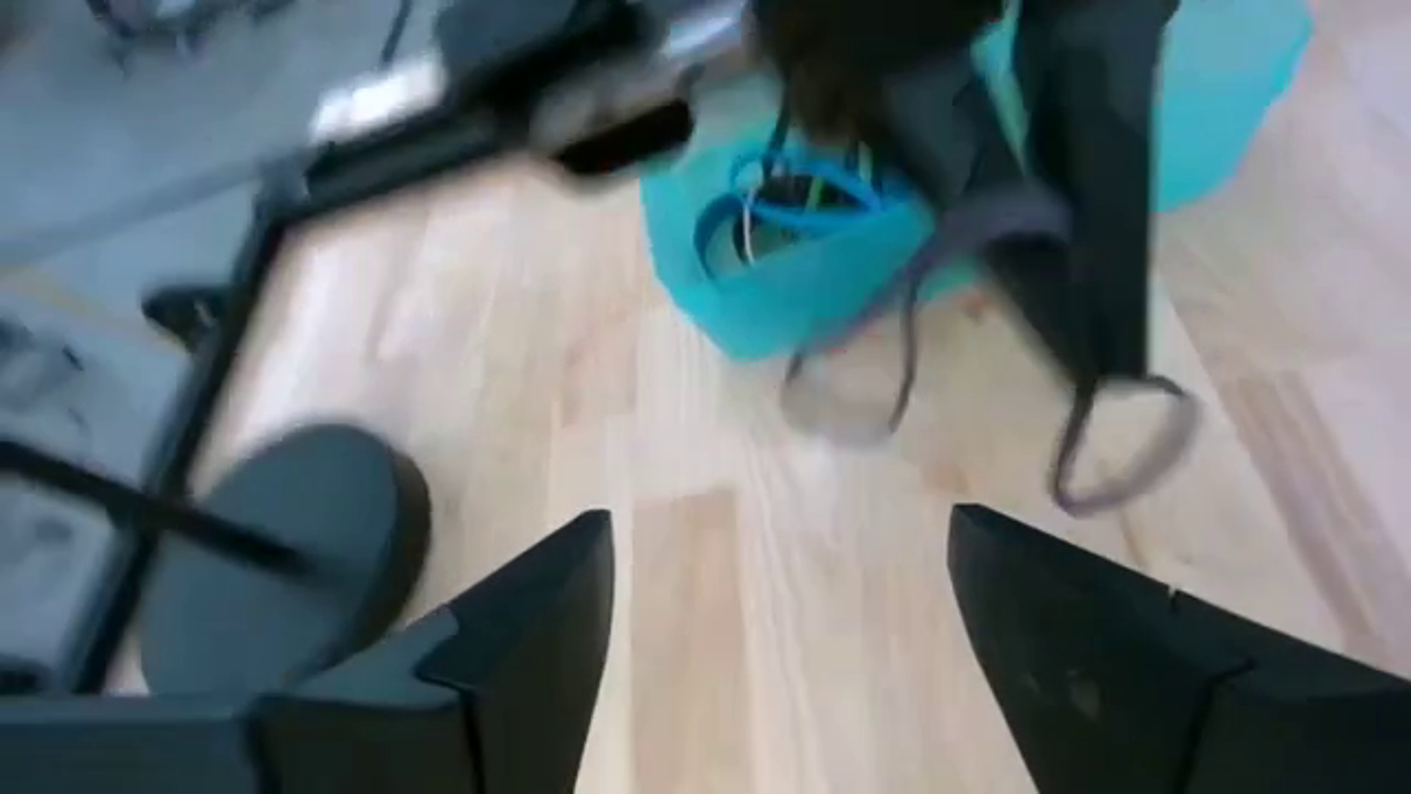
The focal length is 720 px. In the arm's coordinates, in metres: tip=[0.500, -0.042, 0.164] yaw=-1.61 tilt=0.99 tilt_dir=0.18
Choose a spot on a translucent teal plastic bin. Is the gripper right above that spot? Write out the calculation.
Translucent teal plastic bin: pixel (766, 307)
Spot straight below the gripper: (896, 730)
Gap right in the picture ~ -0.028 m
Gap up in the picture ~ 0.165 m
Picture right, in the arm's axes = (cos(yaw), sin(yaw)) = (cos(-1.61), sin(-1.61)) = (-0.039, -0.999)
Picture up, in the arm's axes = (-sin(yaw), cos(yaw)) = (0.999, -0.039)
Move = gap right * picture right + gap up * picture up = -0.028 * (-0.039, -0.999) + 0.165 * (0.999, -0.039) = (0.166, 0.022) m
Goal = tip + move = (0.500, -0.042) + (0.166, 0.022) = (0.666, -0.020) m
Distance to move = sqrt(0.166**2 + 0.022**2) = 0.167 m
Lined up (within 0.02 m)? 0.167 >= 0.02, so no
